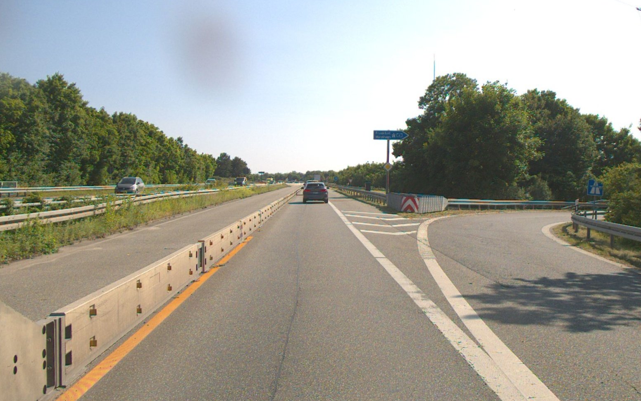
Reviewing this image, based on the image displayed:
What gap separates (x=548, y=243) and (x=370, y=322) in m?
13.3

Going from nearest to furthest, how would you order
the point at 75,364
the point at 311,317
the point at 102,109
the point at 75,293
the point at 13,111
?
the point at 75,364 → the point at 311,317 → the point at 75,293 → the point at 13,111 → the point at 102,109

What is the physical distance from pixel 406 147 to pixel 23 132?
36.2m

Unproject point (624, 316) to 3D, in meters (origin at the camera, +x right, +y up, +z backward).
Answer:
(3.74, -1.35, -8.19)

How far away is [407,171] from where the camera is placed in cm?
6402

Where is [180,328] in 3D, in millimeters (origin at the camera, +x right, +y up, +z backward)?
(-1481, -1294, -7126)

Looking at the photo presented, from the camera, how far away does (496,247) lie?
17.0 meters

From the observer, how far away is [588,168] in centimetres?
7169

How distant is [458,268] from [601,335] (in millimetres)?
5286

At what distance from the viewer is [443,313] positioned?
26.5ft

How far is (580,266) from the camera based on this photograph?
13.6 meters

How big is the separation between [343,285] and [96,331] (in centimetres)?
518

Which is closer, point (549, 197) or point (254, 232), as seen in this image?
point (254, 232)

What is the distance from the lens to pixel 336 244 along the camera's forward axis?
16.7m

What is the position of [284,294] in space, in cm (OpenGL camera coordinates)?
(-49, -124, -928)

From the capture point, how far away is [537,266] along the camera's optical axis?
1315 centimetres

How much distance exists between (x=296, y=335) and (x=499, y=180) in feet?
173

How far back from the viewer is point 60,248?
15.6 metres

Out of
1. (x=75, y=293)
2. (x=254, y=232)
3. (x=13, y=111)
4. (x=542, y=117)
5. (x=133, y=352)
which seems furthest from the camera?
(x=542, y=117)

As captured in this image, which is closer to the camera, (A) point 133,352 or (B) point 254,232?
(A) point 133,352

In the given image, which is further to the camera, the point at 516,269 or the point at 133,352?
the point at 516,269

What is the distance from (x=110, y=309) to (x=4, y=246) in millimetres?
8182

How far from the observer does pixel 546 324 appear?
7.56 metres
